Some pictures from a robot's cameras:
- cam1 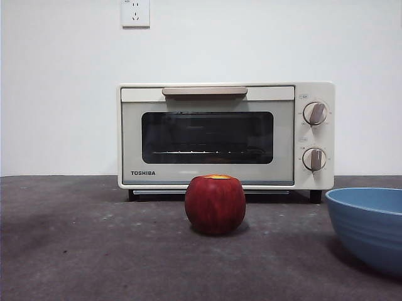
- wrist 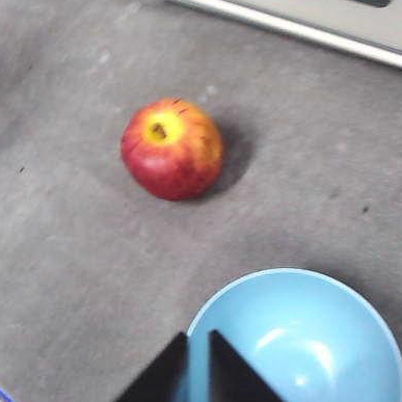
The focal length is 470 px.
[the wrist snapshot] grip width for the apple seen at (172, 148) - 3.0 inches
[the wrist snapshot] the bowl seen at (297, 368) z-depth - 11.9 inches
